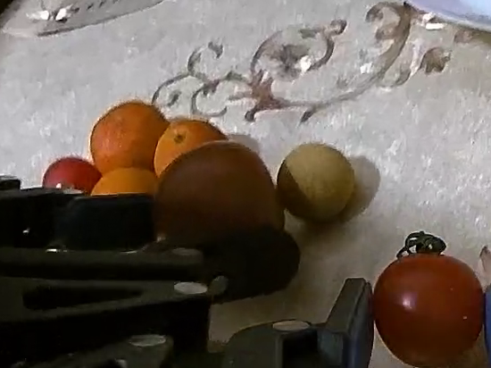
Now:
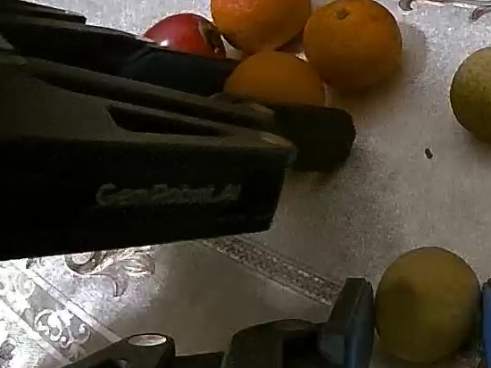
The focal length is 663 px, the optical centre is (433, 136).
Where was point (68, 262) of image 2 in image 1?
out of view
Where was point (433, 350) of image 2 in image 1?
out of view
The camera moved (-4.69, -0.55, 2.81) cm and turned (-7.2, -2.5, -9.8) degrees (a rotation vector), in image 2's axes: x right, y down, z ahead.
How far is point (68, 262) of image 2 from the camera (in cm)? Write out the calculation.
In image 1: out of view, so can't triangulate
Depth ≈ 20.5 cm
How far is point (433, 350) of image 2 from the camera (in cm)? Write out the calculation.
In image 1: out of view, so can't triangulate
Depth ≈ 14.1 cm
